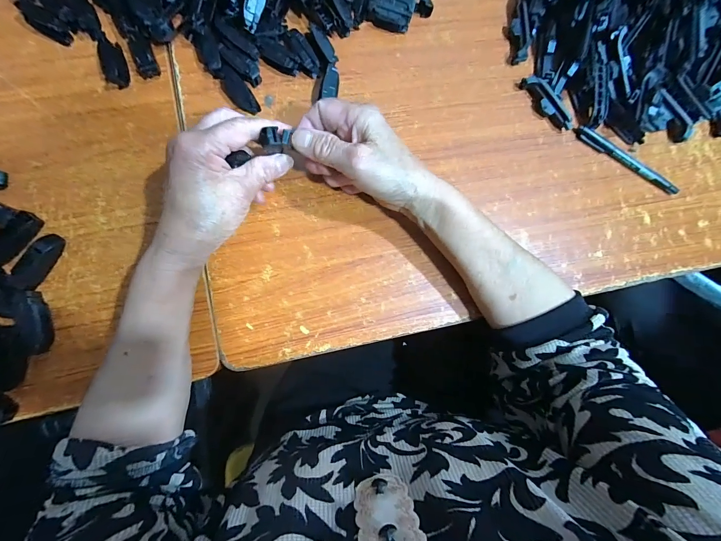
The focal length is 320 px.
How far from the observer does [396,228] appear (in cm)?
33.7

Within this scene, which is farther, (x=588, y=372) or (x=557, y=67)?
(x=557, y=67)

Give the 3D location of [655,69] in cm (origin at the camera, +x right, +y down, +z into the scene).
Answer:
(32.8, -22.3, 35.4)

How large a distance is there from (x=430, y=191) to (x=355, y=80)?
0.579ft

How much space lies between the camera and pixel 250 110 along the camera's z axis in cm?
32.7

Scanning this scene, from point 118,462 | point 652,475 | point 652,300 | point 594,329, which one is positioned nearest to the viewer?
point 652,475

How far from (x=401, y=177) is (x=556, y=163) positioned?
0.226 m

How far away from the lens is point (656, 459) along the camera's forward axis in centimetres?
18.8

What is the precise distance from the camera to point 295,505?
0.742ft

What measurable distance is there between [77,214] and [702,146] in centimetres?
70.3

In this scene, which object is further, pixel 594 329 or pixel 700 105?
pixel 700 105

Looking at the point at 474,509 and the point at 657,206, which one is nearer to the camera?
the point at 474,509

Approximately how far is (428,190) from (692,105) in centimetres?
37.0

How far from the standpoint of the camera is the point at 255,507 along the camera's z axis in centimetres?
23.7

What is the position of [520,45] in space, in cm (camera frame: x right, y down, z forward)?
(18.3, -25.7, 36.5)

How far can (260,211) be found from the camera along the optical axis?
0.320 meters

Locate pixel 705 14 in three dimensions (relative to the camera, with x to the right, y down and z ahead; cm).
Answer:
(37.3, -27.8, 34.6)

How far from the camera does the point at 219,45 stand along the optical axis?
319 millimetres

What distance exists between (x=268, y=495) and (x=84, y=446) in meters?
0.142

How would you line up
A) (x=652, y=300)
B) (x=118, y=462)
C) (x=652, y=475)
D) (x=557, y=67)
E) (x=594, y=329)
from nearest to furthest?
(x=652, y=475)
(x=118, y=462)
(x=594, y=329)
(x=557, y=67)
(x=652, y=300)

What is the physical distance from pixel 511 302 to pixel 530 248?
97 millimetres

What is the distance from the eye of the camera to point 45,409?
28.5 cm

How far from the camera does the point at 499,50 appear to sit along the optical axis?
1.225 feet
